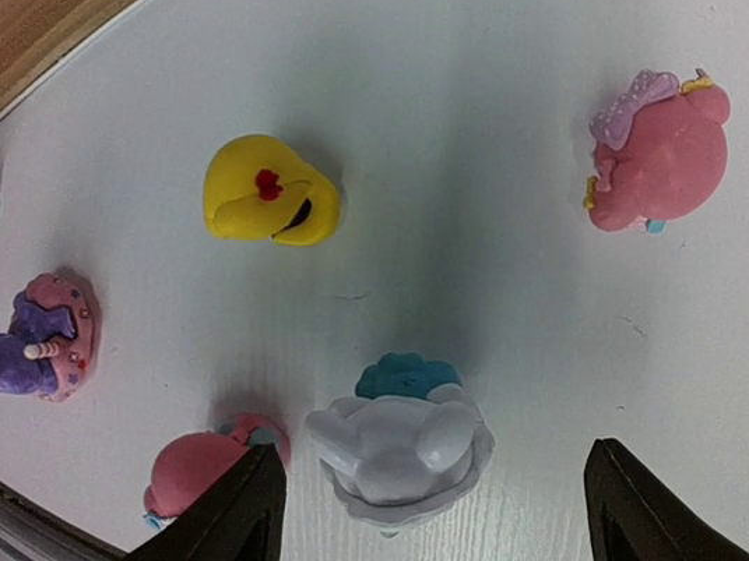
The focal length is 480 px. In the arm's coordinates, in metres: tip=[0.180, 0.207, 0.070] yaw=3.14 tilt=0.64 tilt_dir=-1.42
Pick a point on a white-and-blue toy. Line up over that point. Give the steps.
White-and-blue toy: at (398, 443)
Spot straight below the gripper: (441, 452)
Gap right in the picture ≈ -0.010 m
Gap up in the picture ≈ 0.002 m
Picture right, in the arm's axes = (cos(yaw), sin(yaw)) = (cos(3.14), sin(3.14)) = (-1.000, 0.002)
Picture up, in the arm's axes = (-sin(yaw), cos(yaw)) = (-0.002, -1.000)
Move = gap right × picture right + gap up × picture up = -0.010 × (-1.000, 0.002) + 0.002 × (-0.002, -1.000) = (0.010, -0.002) m
Goal = tip + move = (0.180, 0.207) + (0.010, -0.002) = (0.190, 0.205) m
Distance to move = √(0.010² + (-0.002)²) = 0.010 m
Lined up to begin with (within 0.02 m)? 0.010 < 0.02, so yes
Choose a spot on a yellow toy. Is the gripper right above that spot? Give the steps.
Yellow toy: at (268, 189)
Spot straight below the gripper: (441, 452)
Gap right in the picture ≈ -0.050 m
Gap up in the picture ≈ 0.070 m
Picture right, in the arm's axes = (cos(yaw), sin(yaw)) = (cos(3.14), sin(3.14)) = (-1.000, 0.002)
Picture up, in the arm's axes = (-sin(yaw), cos(yaw)) = (-0.002, -1.000)
Move = gap right × picture right + gap up × picture up = -0.050 × (-1.000, 0.002) + 0.070 × (-0.002, -1.000) = (0.050, -0.070) m
Goal = tip + move = (0.180, 0.207) + (0.050, -0.070) = (0.230, 0.137) m
Distance to move = √(0.050² + (-0.070)²) = 0.086 m
Lined up (within 0.02 m)? 0.086 ≥ 0.02, so no
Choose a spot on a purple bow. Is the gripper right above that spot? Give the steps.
Purple bow: at (664, 156)
Spot straight below the gripper: (441, 452)
Gap right in the picture ≈ 0.063 m
Gap up in the picture ≈ 0.074 m
Picture right, in the arm's axes = (cos(yaw), sin(yaw)) = (cos(3.14), sin(3.14)) = (-1.000, 0.002)
Picture up, in the arm's axes = (-sin(yaw), cos(yaw)) = (-0.002, -1.000)
Move = gap right × picture right + gap up × picture up = 0.063 × (-1.000, 0.002) + 0.074 × (-0.002, -1.000) = (-0.063, -0.074) m
Goal = tip + move = (0.180, 0.207) + (-0.063, -0.074) = (0.117, 0.133) m
Distance to move = √((-0.063)² + (-0.074)²) = 0.097 m
Lined up (within 0.02 m)? 0.097 ≥ 0.02, so no
